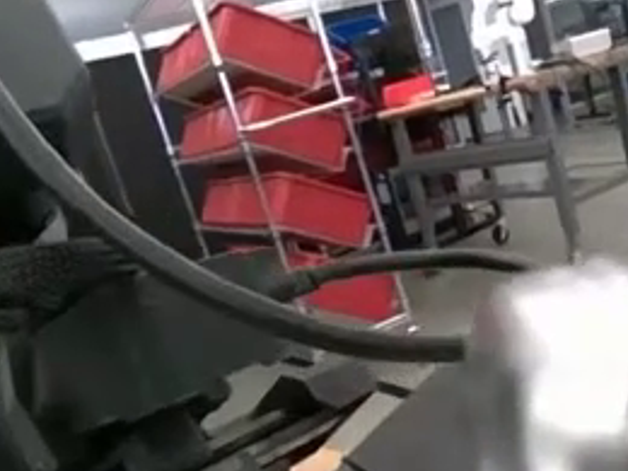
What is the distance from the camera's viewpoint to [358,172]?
3.14 meters

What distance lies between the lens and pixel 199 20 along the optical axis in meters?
2.98

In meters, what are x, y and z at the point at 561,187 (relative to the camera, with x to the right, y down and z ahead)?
(1.122, -0.219, 3.425)

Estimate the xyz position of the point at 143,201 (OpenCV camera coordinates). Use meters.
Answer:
(-0.835, -0.166, 4.135)

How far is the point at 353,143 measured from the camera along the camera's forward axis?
3.09 meters

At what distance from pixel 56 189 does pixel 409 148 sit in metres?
3.94

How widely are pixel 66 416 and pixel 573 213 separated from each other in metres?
3.48

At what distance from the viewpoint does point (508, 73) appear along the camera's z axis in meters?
3.40

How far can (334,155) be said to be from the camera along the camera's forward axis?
9.908 feet

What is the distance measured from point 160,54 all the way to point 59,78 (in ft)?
12.38

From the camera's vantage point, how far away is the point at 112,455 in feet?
0.73

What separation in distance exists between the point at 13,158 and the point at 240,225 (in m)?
3.20

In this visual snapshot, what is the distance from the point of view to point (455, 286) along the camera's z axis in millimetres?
3985

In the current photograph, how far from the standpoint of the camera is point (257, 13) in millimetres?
2949

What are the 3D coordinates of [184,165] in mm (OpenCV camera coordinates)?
(-578, -321, 3777)

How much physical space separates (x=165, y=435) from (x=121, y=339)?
30 mm

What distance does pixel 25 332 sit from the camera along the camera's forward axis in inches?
8.78
